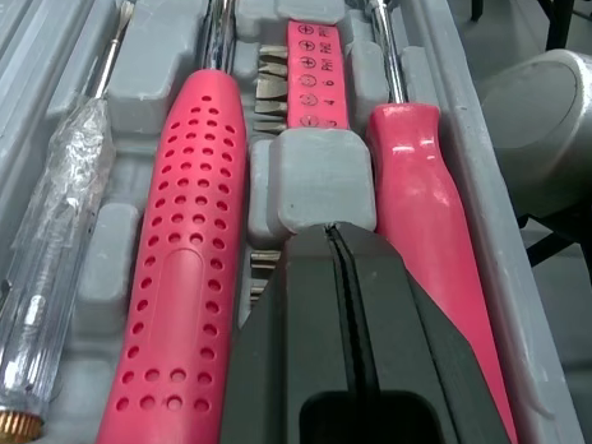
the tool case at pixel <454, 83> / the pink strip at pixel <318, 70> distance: 39 mm.
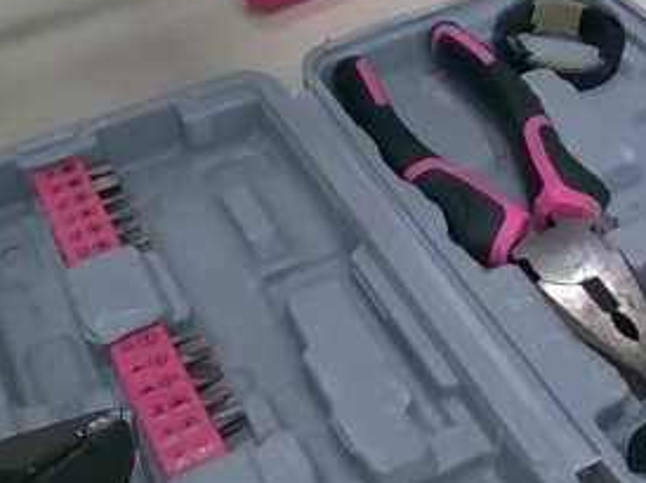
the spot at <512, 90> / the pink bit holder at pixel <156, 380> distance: 150 mm.
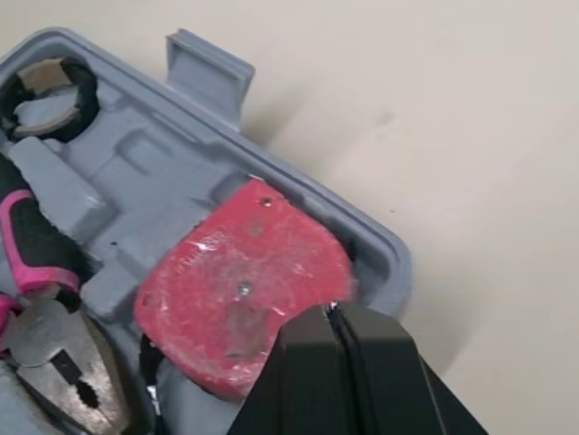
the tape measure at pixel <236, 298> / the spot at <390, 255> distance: 45 mm.
